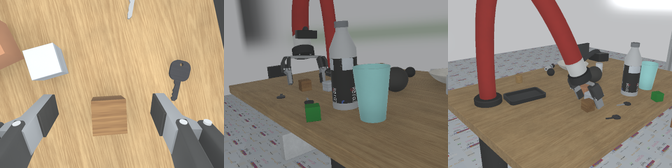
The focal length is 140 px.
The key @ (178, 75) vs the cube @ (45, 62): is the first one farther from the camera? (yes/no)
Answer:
yes
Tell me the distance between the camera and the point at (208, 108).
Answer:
about 162 mm
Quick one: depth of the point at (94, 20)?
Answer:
about 149 mm
